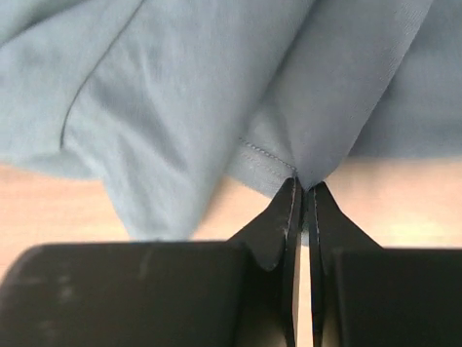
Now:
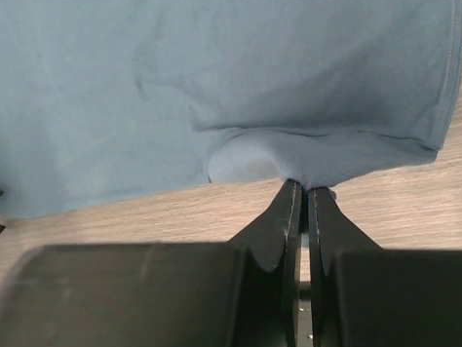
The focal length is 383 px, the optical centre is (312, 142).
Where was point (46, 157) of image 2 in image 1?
out of view
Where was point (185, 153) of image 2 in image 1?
hidden
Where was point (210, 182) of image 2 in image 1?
hidden
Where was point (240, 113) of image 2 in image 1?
hidden
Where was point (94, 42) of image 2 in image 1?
out of view
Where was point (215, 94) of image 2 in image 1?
hidden
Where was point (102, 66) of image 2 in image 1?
out of view
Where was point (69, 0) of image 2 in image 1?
out of view
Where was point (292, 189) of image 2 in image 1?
on the gripper
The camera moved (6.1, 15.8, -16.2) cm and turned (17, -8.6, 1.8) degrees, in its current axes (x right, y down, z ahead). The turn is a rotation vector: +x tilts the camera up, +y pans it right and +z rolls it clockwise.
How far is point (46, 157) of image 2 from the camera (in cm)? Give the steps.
In image 1: out of view, so can't triangulate
Depth ≈ 44.5 cm
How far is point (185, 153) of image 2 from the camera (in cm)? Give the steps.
In image 1: hidden, so can't triangulate
Depth ≈ 37.0 cm
